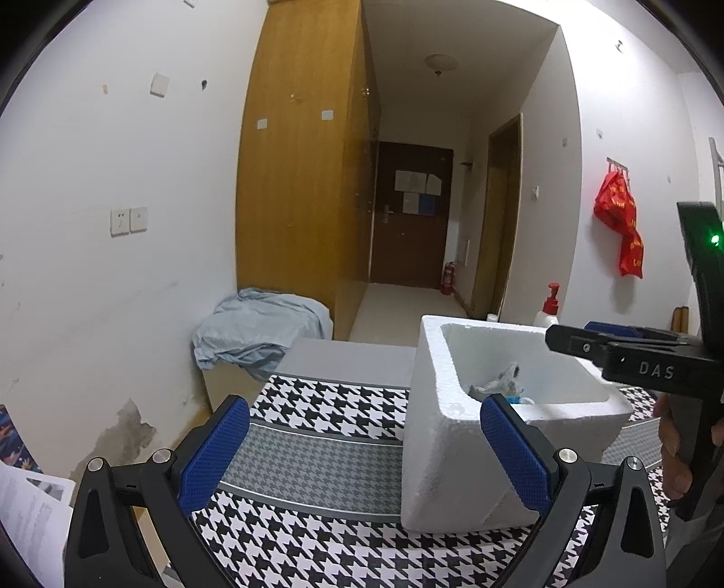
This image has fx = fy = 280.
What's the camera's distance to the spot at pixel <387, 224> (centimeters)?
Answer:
371.3 cm
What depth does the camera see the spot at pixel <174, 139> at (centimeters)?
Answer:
73.2 cm
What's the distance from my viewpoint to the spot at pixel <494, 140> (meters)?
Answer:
2.156 m
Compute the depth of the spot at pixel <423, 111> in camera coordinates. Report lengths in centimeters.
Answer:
307.5 cm
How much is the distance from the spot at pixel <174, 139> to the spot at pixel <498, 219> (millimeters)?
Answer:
2774 mm
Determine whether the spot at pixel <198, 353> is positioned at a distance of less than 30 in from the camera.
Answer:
No
